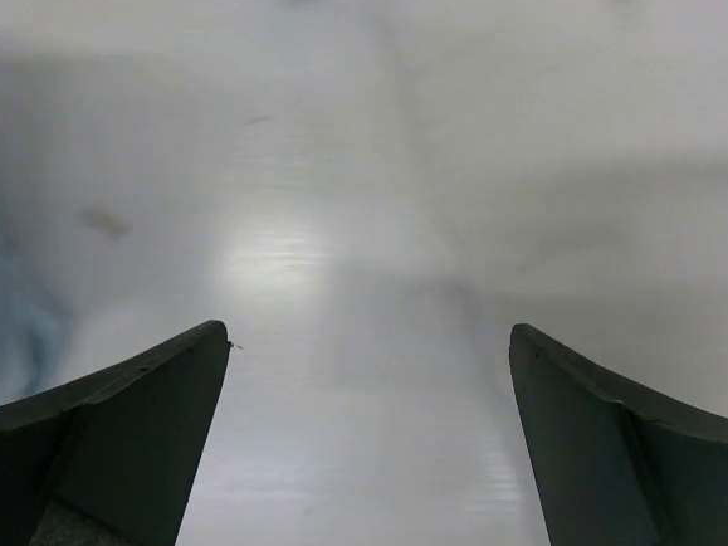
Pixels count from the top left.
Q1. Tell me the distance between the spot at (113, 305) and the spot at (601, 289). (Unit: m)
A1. 0.303

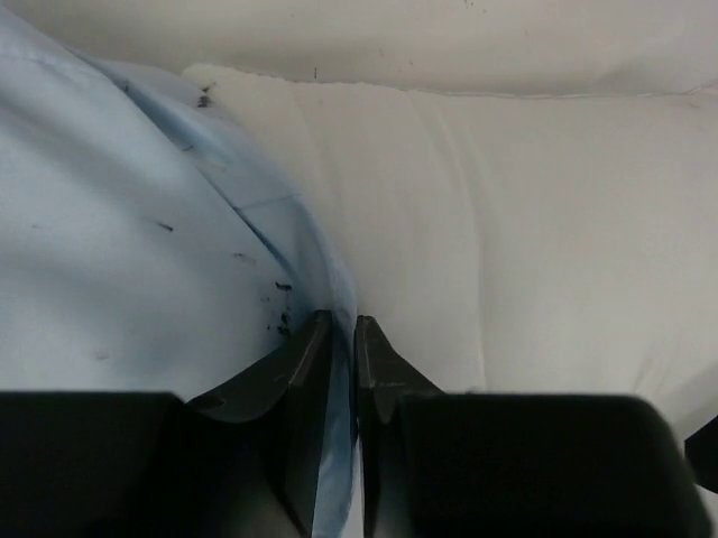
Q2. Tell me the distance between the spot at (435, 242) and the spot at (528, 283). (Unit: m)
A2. 0.061

